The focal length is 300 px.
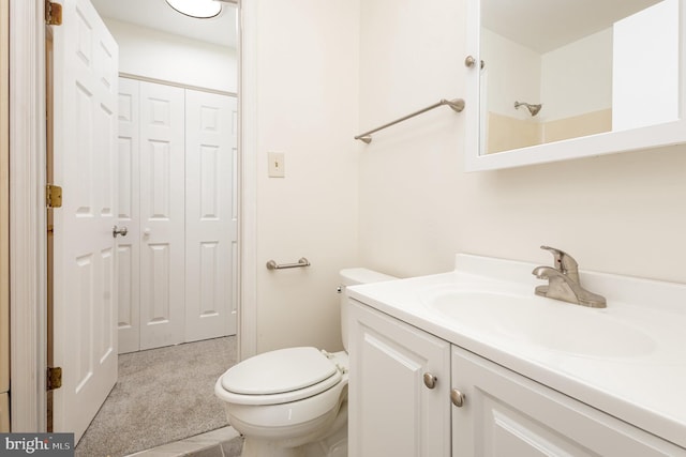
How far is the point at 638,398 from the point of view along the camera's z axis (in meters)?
0.32

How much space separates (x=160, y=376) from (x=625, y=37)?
8.03 ft

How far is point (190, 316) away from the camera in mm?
2289

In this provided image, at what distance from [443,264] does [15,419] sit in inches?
62.0

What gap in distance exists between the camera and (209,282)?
2.36m

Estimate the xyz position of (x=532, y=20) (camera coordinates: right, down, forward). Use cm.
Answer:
(53, -58, 84)

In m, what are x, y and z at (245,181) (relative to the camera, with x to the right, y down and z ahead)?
(-0.43, -0.21, 1.34)

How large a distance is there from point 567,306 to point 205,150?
2.39m

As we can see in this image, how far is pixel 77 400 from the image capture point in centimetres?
125

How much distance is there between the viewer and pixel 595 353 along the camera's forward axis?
583 mm

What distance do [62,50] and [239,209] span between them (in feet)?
2.85

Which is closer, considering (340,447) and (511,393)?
(511,393)

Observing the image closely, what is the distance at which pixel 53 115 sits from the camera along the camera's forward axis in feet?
3.71

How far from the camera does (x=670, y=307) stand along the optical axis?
59 cm

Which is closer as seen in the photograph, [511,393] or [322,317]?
[511,393]

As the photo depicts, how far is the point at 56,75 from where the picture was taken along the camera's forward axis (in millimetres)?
1129

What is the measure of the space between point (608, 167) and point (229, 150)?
7.62ft

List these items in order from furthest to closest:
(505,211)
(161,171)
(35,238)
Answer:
(161,171), (35,238), (505,211)

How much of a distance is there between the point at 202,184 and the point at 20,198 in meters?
1.30

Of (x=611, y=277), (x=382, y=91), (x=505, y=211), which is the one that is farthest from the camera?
(x=382, y=91)

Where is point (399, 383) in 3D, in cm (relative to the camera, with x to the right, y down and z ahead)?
(12, 32, 63)

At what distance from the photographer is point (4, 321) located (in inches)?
39.8

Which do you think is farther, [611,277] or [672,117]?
[611,277]
